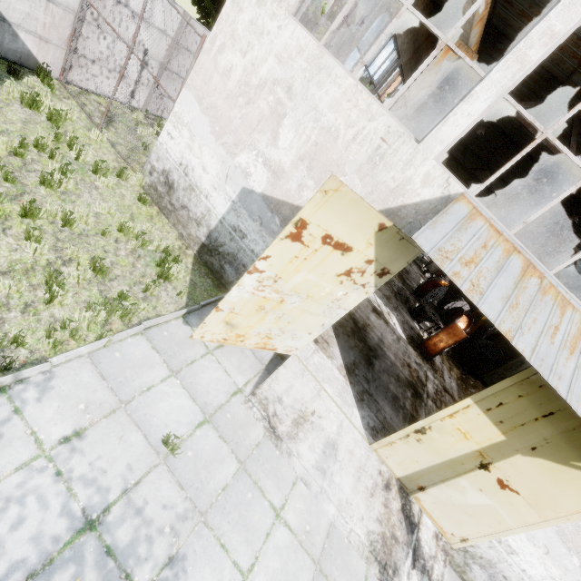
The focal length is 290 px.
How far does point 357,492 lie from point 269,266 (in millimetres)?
5170

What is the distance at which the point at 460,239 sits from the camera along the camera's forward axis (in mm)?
4414

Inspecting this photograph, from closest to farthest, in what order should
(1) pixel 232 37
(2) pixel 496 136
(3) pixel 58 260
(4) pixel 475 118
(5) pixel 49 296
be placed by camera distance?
(5) pixel 49 296
(4) pixel 475 118
(3) pixel 58 260
(1) pixel 232 37
(2) pixel 496 136

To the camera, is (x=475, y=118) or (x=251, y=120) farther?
(x=251, y=120)

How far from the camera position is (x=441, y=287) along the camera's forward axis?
65.2ft

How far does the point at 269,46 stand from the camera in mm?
5906

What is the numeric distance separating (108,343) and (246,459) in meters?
3.07

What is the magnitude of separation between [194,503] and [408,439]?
4.63 m

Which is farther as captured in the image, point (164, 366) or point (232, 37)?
point (232, 37)

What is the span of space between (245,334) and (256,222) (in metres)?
2.71

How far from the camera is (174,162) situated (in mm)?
7551

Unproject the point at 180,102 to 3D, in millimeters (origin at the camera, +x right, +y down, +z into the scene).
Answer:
(-2689, -4592, 7082)

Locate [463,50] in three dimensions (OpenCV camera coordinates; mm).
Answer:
(4714, -6545, 7918)

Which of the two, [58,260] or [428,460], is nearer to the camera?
[58,260]

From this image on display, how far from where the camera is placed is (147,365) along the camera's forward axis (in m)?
5.05

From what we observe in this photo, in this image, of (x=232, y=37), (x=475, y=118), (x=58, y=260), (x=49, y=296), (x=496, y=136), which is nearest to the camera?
(x=49, y=296)

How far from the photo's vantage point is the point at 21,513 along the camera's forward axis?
3098 millimetres

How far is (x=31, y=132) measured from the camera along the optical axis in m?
6.78

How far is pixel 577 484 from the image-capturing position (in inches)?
208

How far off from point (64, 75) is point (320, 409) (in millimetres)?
12344

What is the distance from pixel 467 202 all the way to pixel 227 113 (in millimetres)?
5400

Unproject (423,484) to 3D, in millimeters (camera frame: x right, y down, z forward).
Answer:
(3012, 4389, 6578)

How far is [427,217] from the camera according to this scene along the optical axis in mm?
5383
